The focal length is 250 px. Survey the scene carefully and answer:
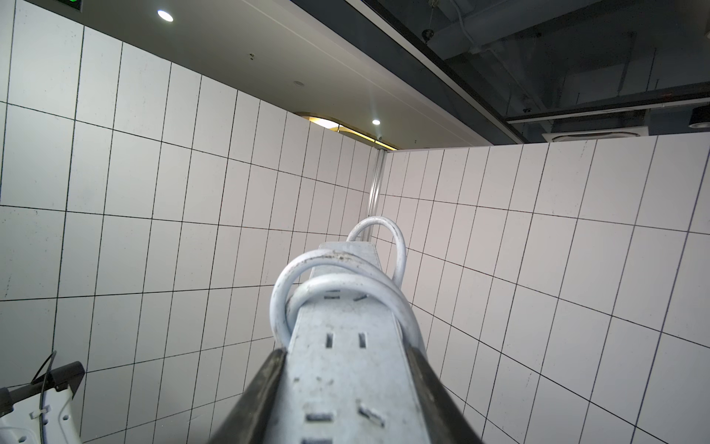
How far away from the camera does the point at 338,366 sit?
0.264 ft

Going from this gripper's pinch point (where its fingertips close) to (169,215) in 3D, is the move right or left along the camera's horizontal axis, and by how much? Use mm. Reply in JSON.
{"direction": "left", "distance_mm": 426}

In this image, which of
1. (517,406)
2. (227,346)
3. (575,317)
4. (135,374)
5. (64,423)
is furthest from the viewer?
(227,346)

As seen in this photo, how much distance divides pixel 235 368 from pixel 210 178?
1.779 feet

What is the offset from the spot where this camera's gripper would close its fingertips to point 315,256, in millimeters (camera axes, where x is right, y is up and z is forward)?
(-15, 35, 29)

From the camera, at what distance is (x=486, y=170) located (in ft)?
2.20

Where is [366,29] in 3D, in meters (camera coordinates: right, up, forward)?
(0.199, 1.679, 2.325)

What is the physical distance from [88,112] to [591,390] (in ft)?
3.58

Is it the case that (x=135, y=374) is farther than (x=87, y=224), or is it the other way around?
(x=135, y=374)

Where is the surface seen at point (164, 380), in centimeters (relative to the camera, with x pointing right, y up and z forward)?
(-47.7, -39.1, 65.6)

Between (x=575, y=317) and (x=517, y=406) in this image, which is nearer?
(x=575, y=317)

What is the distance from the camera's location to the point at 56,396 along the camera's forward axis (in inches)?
12.98

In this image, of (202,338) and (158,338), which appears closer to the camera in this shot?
(158,338)

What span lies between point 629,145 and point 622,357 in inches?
14.21

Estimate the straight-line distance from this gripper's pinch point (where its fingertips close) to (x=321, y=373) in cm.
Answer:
2.0

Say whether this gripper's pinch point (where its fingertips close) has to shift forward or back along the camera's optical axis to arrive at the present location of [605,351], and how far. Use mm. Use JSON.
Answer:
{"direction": "forward", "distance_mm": 361}

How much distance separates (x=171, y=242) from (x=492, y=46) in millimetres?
2966

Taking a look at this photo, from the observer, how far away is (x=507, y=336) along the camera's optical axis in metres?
0.59

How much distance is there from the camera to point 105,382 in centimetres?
58.0

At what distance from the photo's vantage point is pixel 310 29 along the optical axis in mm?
2121

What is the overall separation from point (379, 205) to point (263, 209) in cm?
44.9

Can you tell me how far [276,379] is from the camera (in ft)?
0.25

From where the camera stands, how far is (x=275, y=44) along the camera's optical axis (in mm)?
2380

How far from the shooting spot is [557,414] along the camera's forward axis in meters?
0.50

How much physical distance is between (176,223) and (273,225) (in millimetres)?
246

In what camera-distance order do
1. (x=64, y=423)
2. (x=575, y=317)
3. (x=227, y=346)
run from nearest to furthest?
(x=64, y=423), (x=575, y=317), (x=227, y=346)

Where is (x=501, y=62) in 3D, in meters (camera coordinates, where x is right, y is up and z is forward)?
(1.569, 1.490, 2.488)
